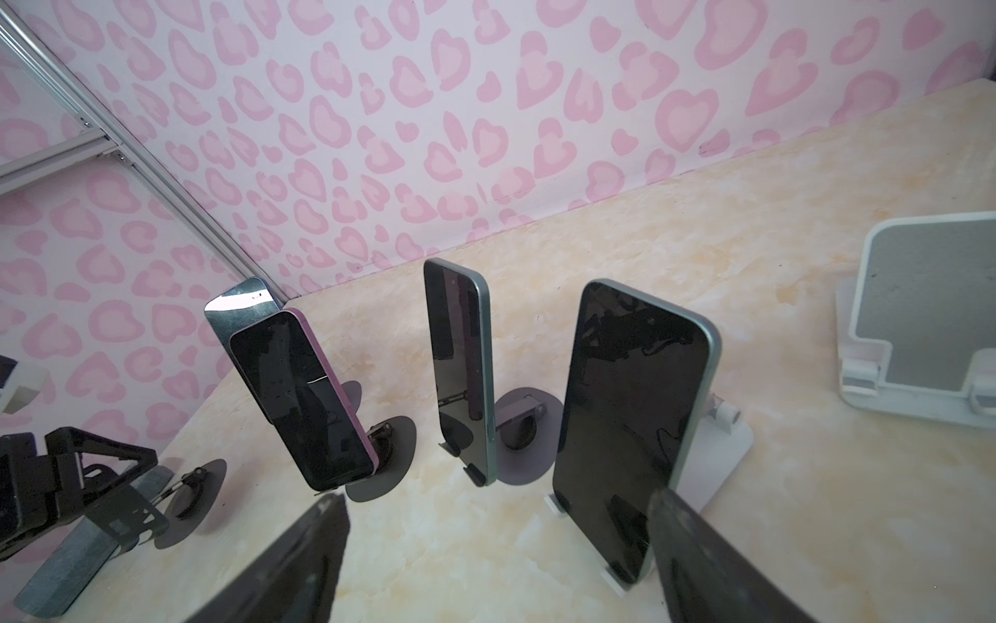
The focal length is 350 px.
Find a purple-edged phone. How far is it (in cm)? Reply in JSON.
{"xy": [278, 355], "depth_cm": 27.8}
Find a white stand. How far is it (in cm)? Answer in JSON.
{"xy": [724, 437], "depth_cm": 22.8}
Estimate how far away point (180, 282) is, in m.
0.708
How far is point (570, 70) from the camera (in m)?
0.453
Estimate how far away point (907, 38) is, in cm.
37.2
